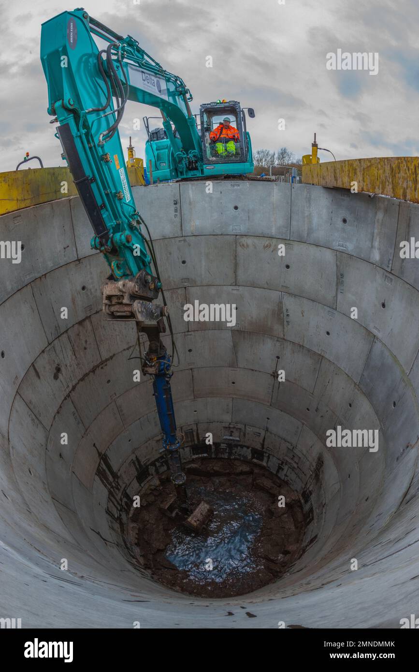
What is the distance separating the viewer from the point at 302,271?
10.8 m

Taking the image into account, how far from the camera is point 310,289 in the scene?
1077 centimetres

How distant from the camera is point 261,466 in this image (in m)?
13.0

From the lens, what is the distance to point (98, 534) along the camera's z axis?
29.0 ft

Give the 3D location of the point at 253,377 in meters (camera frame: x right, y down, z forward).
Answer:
(1.30, 1.22, 12.45)

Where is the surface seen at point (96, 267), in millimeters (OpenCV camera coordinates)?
(-2699, -1644, 10086)

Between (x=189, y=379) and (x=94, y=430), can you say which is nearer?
(x=94, y=430)

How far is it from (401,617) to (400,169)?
736cm

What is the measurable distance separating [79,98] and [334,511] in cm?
933

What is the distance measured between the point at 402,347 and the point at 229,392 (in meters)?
5.73

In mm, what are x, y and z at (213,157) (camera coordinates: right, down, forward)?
(112, -5190, 12281)

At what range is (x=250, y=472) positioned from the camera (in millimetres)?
12836

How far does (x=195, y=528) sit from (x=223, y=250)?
713 cm

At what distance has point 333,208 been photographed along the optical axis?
10000 mm

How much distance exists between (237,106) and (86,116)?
780 centimetres

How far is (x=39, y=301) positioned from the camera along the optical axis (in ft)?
28.9

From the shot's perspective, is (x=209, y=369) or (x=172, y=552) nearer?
(x=172, y=552)

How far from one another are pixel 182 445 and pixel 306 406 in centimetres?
410

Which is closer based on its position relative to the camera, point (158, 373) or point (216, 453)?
point (158, 373)

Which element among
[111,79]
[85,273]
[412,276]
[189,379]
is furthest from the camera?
[189,379]

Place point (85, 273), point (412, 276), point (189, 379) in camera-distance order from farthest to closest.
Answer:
point (189, 379)
point (85, 273)
point (412, 276)

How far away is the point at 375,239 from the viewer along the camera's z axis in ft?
29.7

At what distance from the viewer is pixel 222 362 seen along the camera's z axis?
12.5 m
